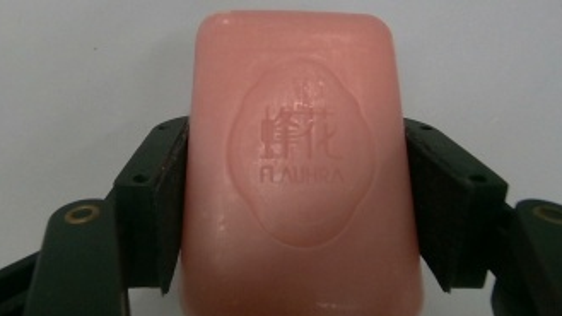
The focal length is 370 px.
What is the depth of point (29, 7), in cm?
13.4
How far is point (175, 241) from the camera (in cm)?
7.8
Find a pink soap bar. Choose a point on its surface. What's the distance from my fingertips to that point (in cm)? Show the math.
Where the fingertips would meet: pixel (284, 144), depth ≈ 11.2 cm
Pink soap bar: pixel (299, 255), depth ≈ 7.3 cm
Ahead = object depth - fingertip depth = 7.3 - 11.2 = -3.9 cm
Right of the fingertips ≈ -0.1 cm
Down from the fingertips ≈ 2.0 cm
Distance = sqrt(ahead^2 + right^2 + down^2) = sqrt((-3.9)^2 + (-0.1)^2 + 2.0^2) = 4.4 cm
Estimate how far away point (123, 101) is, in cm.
12.3
